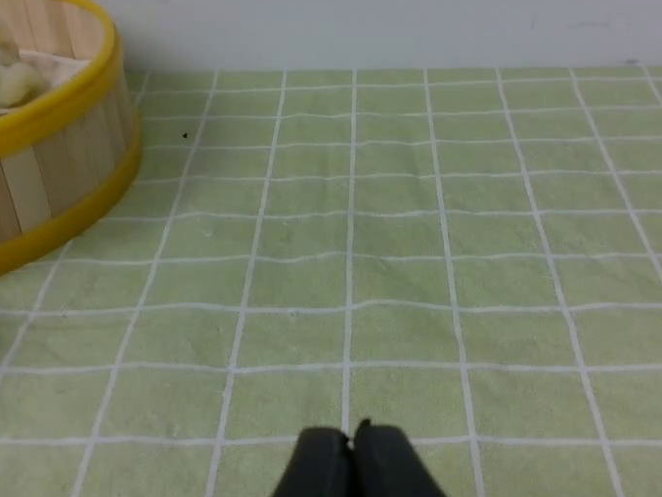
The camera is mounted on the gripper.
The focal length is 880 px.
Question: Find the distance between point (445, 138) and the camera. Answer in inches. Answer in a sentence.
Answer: Point (445, 138) lies at roughly 20.9 inches from the camera.

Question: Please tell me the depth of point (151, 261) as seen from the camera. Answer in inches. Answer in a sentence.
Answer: Looking through the camera, point (151, 261) is about 16.9 inches away.

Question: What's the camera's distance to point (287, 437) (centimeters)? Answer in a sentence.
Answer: The camera sees point (287, 437) at a depth of 33.0 centimeters.

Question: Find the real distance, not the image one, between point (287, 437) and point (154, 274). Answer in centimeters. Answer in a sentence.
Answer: Measured point to point, point (287, 437) and point (154, 274) are 12.8 centimeters apart.

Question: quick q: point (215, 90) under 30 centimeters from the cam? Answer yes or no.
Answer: no

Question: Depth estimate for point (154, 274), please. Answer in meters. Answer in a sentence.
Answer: Point (154, 274) sits 0.421 meters from the camera.

